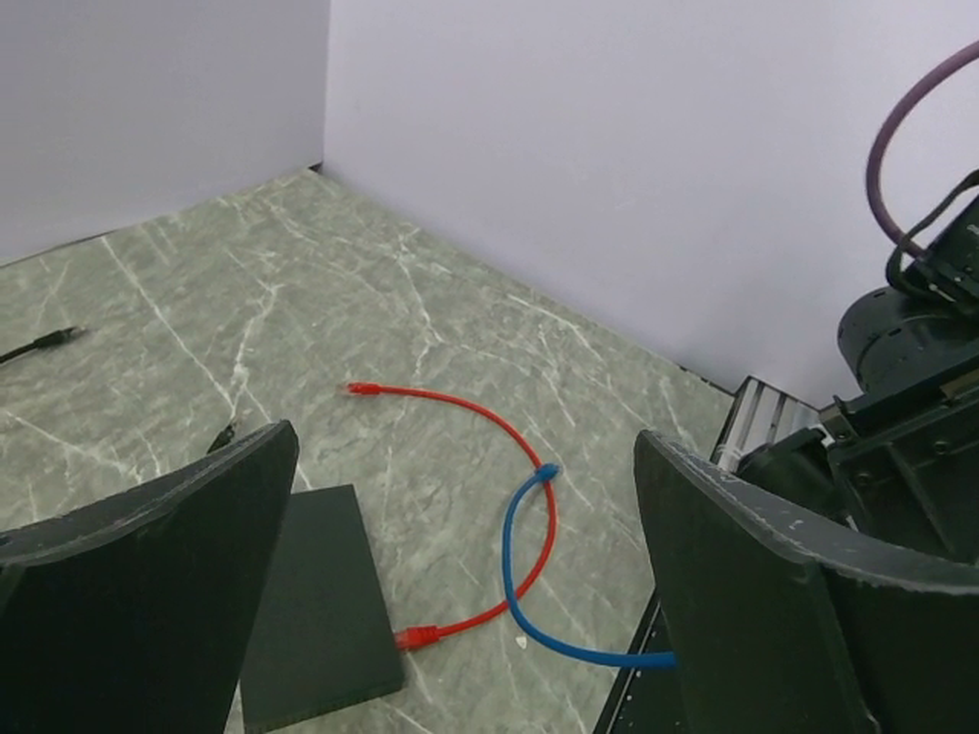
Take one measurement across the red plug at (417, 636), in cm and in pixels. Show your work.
Physical size ≈ 3.1 cm
Endpoints: (396, 642), (439, 631)
Size in pixels = √((439 − 396)² + (642 − 631)²) = 44 px
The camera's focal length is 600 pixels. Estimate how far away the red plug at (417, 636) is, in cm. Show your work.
Distance from the camera = focal length × physical size / size in pixels = 600 × 3.1 / 44 = 42.3 cm
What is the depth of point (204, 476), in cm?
10.7
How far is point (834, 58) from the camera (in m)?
0.56
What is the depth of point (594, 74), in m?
0.68
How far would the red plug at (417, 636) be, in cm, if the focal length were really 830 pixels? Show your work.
Distance from the camera = focal length × physical size / size in pixels = 830 × 3.1 / 44 = 58.5 cm
